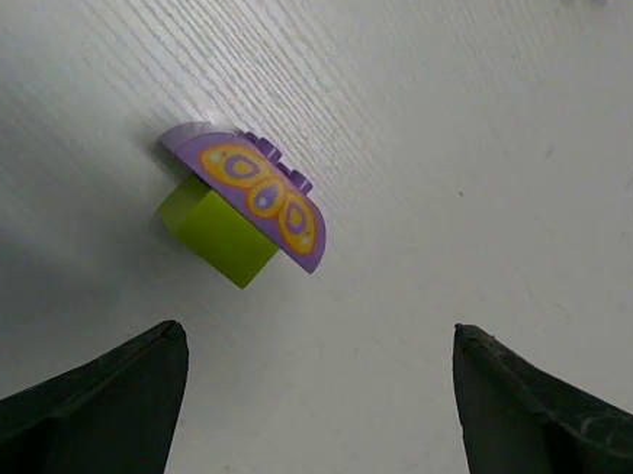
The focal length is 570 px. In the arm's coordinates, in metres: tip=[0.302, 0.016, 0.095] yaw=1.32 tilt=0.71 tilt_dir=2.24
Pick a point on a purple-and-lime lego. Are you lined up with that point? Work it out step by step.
Purple-and-lime lego: pixel (244, 205)
Where the gripper would land if it went straight down: (252, 276)
Offset right in the image ≈ -0.001 m
Offset up in the image ≈ 0.025 m
Image right, in the arm's axes = (cos(yaw), sin(yaw)) = (cos(1.32), sin(1.32)) = (0.248, 0.969)
Image up, in the arm's axes = (-sin(yaw), cos(yaw)) = (-0.969, 0.248)
Move = offset right × image right + offset up × image up = -0.001 × (0.248, 0.969) + 0.025 × (-0.969, 0.248) = (-0.024, 0.005) m
New position = tip + move = (0.302, 0.016) + (-0.024, 0.005) = (0.278, 0.021) m
Length of the move = √((-0.024)² + 0.005²) = 0.025 m
Lined up (within 0.02 m)? 0.025 ≥ 0.02, so no
